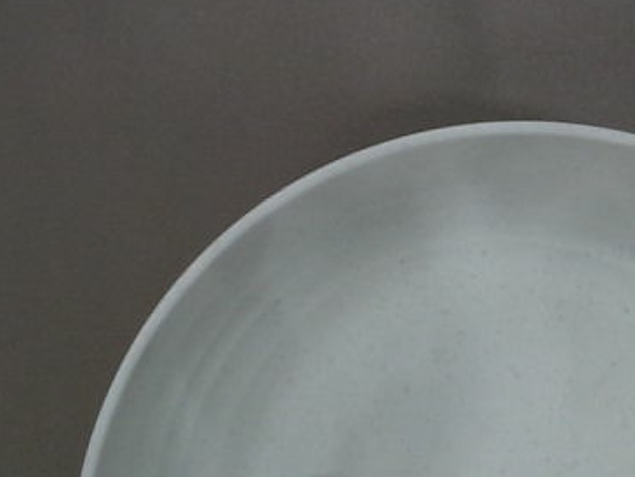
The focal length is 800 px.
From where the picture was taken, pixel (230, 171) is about 21 centimeters away.
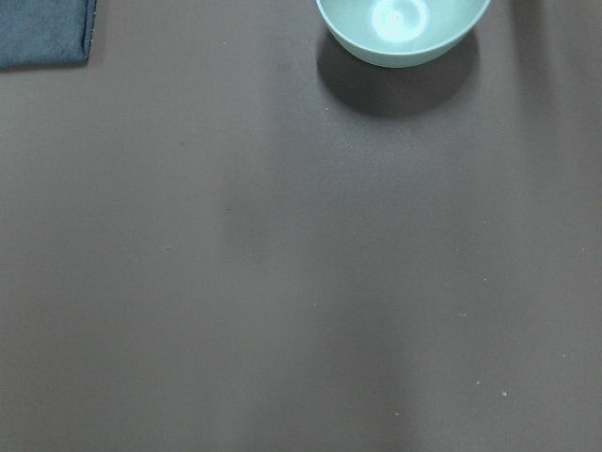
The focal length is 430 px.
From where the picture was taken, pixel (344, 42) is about 33 centimeters away.
